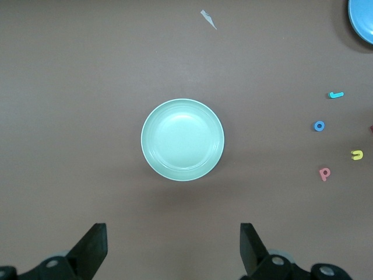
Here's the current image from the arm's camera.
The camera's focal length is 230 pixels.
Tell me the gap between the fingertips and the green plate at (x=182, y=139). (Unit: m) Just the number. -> 0.395
